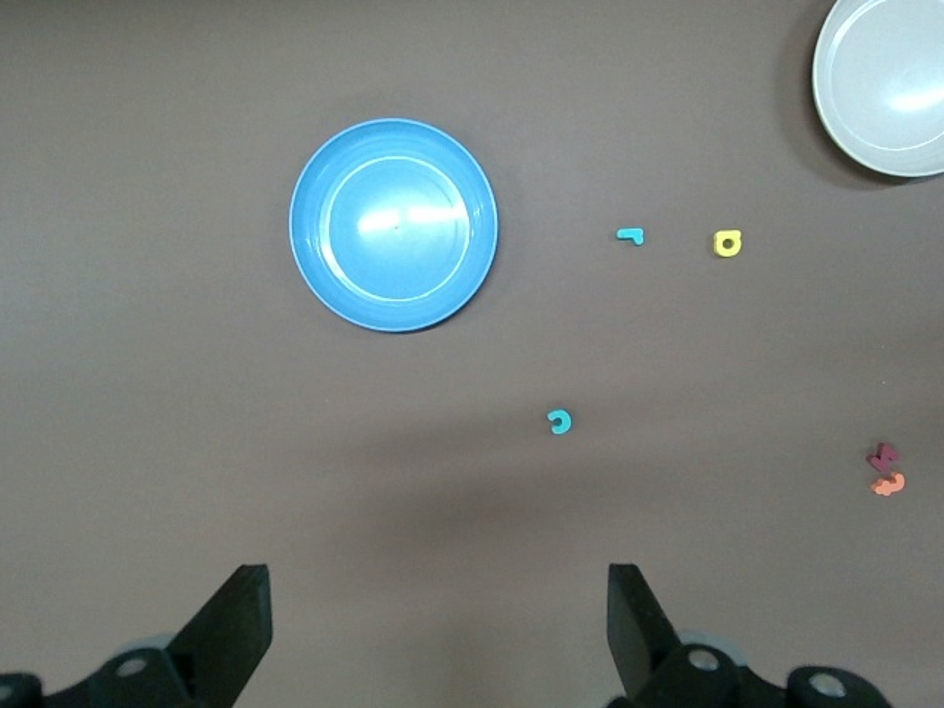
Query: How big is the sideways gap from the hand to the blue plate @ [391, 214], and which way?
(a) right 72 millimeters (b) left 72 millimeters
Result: (b) left 72 millimeters
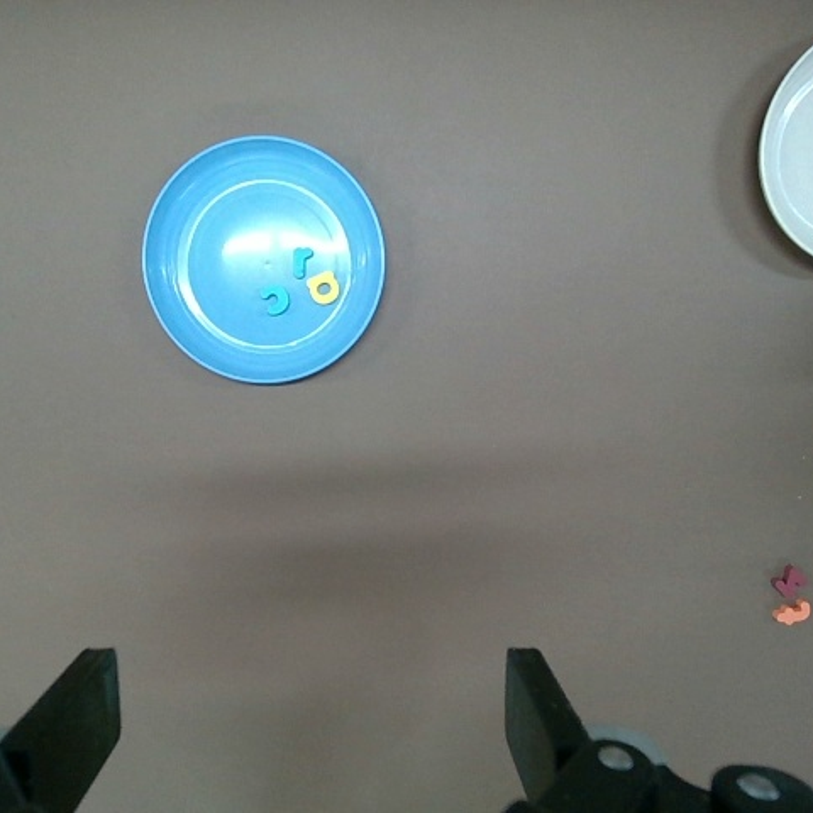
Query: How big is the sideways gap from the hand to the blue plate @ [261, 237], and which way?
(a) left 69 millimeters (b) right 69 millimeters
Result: (a) left 69 millimeters
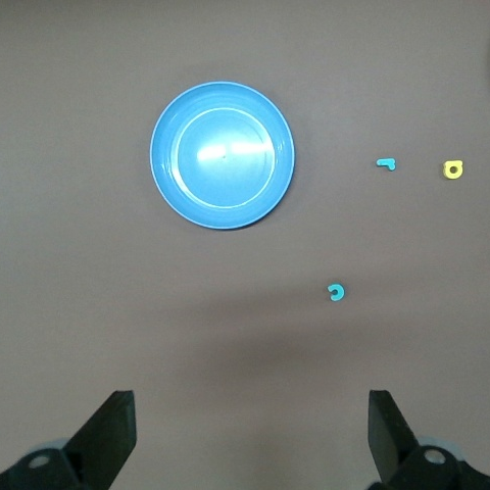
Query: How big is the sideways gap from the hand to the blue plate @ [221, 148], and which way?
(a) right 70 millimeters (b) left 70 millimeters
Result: (b) left 70 millimeters
